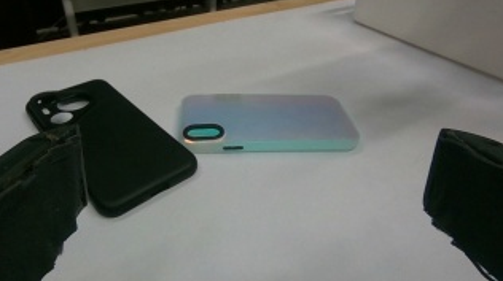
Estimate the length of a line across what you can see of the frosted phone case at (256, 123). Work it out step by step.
Actual size ≈ 14.7 cm
Edges: (182, 123), (352, 123)
Size in the image = 352 - 182 = 170 px
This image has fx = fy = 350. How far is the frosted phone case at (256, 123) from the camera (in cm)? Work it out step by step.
Distance = focal length · actual size / size in the image = 350 · 14.7 / 170 = 30.3 cm
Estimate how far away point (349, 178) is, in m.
0.25
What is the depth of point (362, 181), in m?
0.25
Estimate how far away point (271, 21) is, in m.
0.52
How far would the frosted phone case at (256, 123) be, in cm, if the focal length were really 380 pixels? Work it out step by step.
Distance = focal length · actual size / size in the image = 380 · 14.7 / 170 = 32.9 cm
